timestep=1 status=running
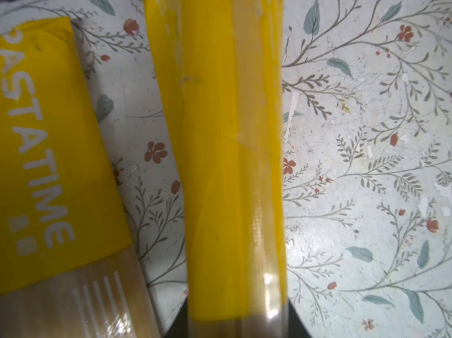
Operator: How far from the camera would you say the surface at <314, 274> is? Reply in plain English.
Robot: Depth: 15.3 centimeters.
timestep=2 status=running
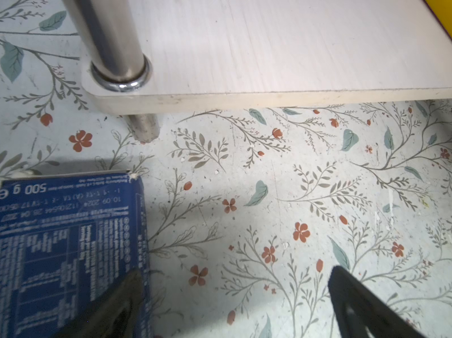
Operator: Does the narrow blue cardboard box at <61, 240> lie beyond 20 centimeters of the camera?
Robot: no
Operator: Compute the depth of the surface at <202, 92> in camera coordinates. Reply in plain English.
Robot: It's 11.6 centimeters away.
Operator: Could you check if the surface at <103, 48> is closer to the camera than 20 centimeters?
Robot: yes
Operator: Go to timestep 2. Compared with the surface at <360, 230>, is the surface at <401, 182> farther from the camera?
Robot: yes
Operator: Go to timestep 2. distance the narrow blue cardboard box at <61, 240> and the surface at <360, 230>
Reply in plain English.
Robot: Straight line: 23.0 centimeters.
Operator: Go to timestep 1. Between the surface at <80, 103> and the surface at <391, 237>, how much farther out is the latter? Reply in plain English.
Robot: It's 3.2 centimeters farther away.
